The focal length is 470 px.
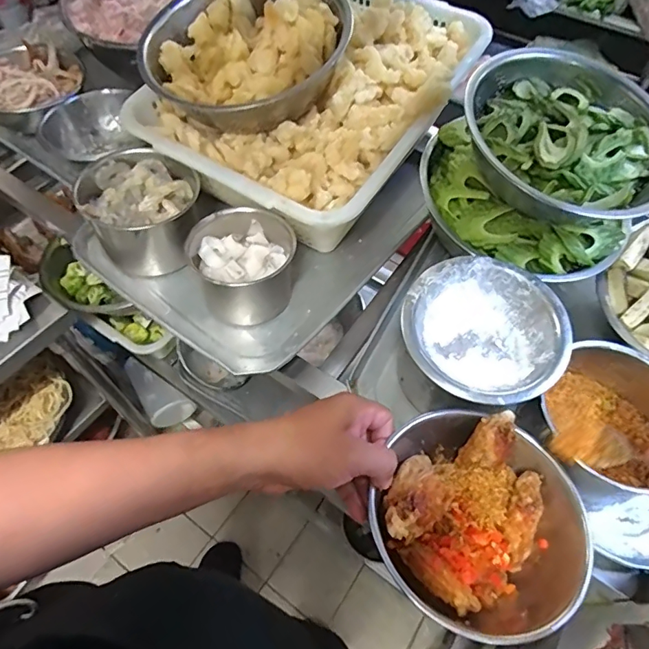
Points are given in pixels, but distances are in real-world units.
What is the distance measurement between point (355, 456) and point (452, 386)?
0.13m

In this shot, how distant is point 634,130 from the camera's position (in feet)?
1.68

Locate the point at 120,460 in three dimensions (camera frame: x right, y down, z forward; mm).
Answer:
(-145, 97, 334)

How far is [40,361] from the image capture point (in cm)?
103.9

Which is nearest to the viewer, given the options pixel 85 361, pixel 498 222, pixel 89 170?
pixel 498 222

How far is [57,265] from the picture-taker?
0.99 metres

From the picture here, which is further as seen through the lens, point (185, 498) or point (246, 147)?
point (246, 147)

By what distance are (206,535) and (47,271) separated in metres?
0.89

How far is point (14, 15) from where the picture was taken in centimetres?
80.2

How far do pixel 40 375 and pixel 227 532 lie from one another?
0.72 m

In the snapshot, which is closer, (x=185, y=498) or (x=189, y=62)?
(x=185, y=498)

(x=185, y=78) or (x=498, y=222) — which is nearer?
(x=498, y=222)

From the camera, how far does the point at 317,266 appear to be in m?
0.62

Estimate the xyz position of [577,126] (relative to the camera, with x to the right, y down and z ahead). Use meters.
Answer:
(0.272, -0.213, 0.505)

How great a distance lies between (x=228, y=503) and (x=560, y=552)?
3.897 ft

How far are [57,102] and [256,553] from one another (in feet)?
4.08

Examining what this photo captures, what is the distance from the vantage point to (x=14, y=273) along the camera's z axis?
83.2 centimetres

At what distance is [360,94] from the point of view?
57.7cm

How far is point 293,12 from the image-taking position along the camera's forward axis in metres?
0.54

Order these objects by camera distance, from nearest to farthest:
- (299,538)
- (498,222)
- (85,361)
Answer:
(498,222) → (85,361) → (299,538)

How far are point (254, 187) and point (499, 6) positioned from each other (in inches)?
54.94

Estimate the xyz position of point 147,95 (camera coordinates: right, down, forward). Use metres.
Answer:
(-0.231, -0.299, 0.613)

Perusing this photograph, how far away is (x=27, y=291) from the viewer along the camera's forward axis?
0.83 metres
